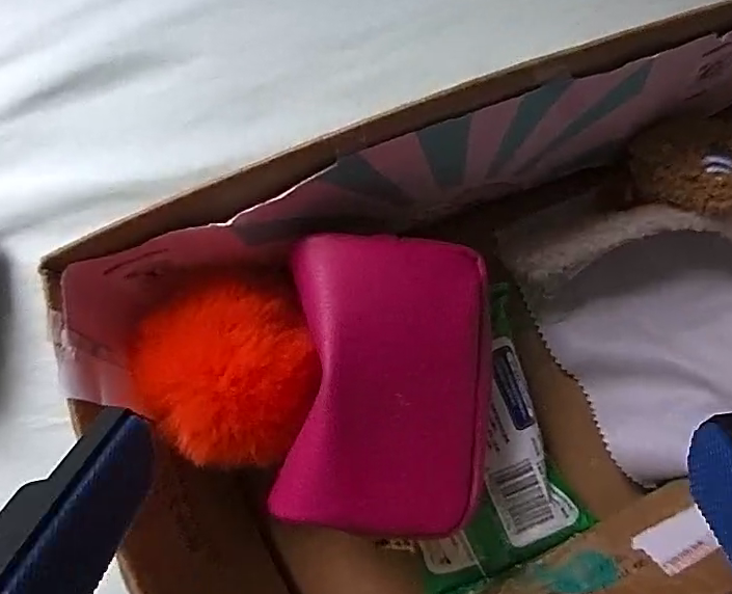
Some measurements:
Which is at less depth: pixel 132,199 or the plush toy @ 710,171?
the plush toy @ 710,171
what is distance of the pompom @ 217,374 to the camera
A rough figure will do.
20 cm
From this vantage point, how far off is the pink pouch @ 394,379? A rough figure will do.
19 cm
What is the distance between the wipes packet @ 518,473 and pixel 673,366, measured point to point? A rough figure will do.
8 cm
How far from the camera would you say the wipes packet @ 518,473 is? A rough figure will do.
23 cm
